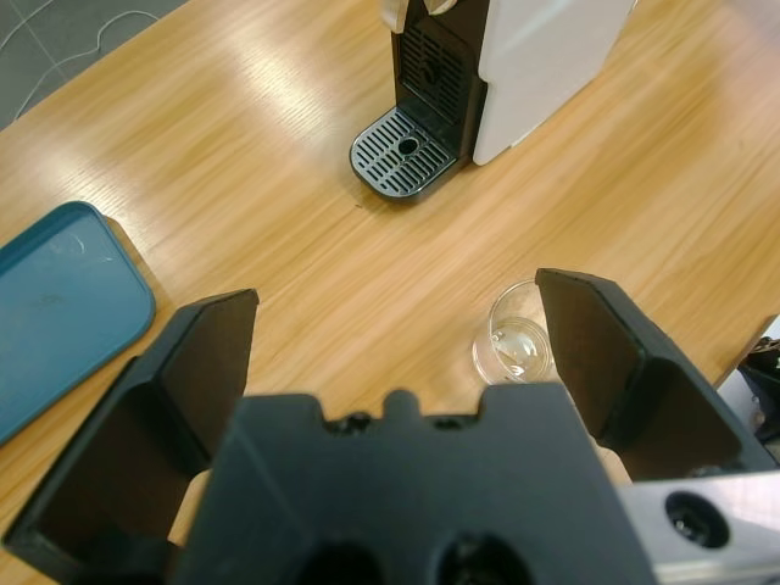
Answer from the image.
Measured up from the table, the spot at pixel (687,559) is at 26.0 centimeters.
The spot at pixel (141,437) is 23.5 centimeters above the table.
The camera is 30.8 centimeters above the table.
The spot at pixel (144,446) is 23.4 centimeters above the table.
